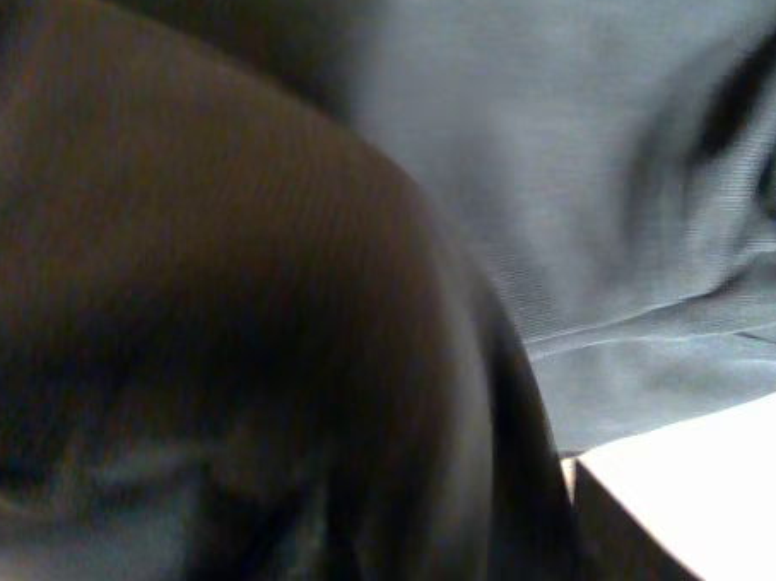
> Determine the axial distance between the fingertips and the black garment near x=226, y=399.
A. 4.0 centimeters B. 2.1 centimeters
B
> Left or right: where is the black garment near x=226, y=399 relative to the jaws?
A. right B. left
B
